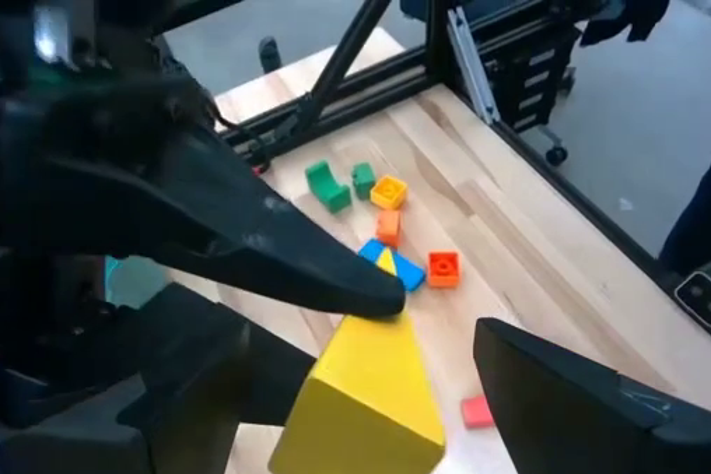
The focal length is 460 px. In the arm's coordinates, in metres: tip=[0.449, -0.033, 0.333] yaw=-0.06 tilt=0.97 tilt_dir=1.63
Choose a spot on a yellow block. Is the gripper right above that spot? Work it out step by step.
Yellow block: pixel (357, 453)
Spot straight below the gripper: (365, 335)
Offset right in the picture: about -0.001 m
Offset up in the picture: about -0.030 m
Picture right, in the arm's axes = (cos(yaw), sin(yaw)) = (cos(-0.06), sin(-0.06)) = (0.998, -0.060)
Picture up, in the arm's axes = (-sin(yaw), cos(yaw)) = (0.060, 0.998)
Move = offset right * picture right + offset up * picture up = -0.001 * (0.998, -0.060) + (-0.030) * (0.060, 0.998) = (-0.003, -0.030) m
New position = tip + move = (0.449, -0.033) + (-0.003, -0.030) = (0.446, -0.063) m
Distance to move = sqrt((-0.003)^2 + (-0.030)^2) = 0.030 m
Lined up (within 0.02 m)? 0.030 >= 0.02, so no
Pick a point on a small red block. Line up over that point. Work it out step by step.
Small red block: pixel (476, 411)
Spot straight below the gripper: (365, 335)
Offset right in the picture: about 0.069 m
Offset up in the picture: about 0.071 m, after correcting for the viewing angle (in raw pixels, the point is below the landing spot)
Picture right, in the arm's axes = (cos(yaw), sin(yaw)) = (cos(-0.06), sin(-0.06)) = (0.998, -0.060)
Picture up, in the arm's axes = (-sin(yaw), cos(yaw)) = (0.060, 0.998)
Move = offset right * picture right + offset up * picture up = 0.069 * (0.998, -0.060) + 0.071 * (0.060, 0.998) = (0.073, 0.067) m
New position = tip + move = (0.449, -0.033) + (0.073, 0.067) = (0.522, 0.034) m
Distance to move = sqrt(0.073^2 + 0.067^2) = 0.099 m
Lined up before the move (within 0.02 m)? 0.099 >= 0.02, so no
